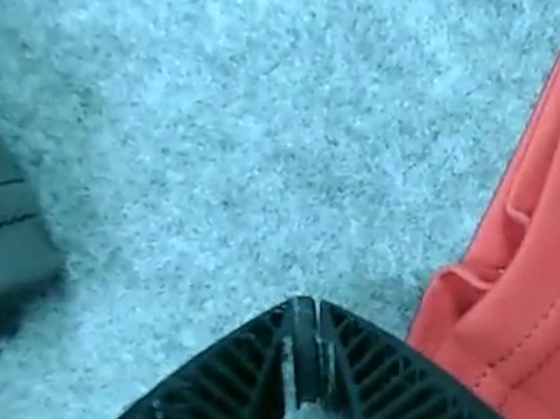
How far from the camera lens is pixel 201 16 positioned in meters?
0.139

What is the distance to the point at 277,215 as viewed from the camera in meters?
0.137

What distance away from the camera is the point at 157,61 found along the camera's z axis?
13.9cm

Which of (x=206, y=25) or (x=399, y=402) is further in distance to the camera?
(x=206, y=25)

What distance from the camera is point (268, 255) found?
0.137 metres

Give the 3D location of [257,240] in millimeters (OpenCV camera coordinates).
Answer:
(-4, 6, 137)

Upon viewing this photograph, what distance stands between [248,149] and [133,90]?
0.081 feet

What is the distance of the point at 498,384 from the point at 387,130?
0.052m

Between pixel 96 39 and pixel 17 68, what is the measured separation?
0.62 inches

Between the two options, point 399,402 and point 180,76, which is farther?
point 180,76

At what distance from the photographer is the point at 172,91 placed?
139 mm

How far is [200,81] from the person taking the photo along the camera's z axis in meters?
0.138

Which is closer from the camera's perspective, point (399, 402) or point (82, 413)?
point (399, 402)

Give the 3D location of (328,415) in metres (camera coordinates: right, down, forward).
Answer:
(0.009, 0.040, 0.136)

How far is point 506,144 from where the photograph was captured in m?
0.136

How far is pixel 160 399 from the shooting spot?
0.330 ft

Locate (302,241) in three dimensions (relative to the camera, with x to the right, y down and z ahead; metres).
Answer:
(0.004, 0.006, 0.137)

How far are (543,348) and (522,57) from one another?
5.7 centimetres

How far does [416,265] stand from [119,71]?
0.225 ft

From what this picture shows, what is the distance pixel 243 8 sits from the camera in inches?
5.45

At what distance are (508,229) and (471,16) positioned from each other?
4.3 centimetres
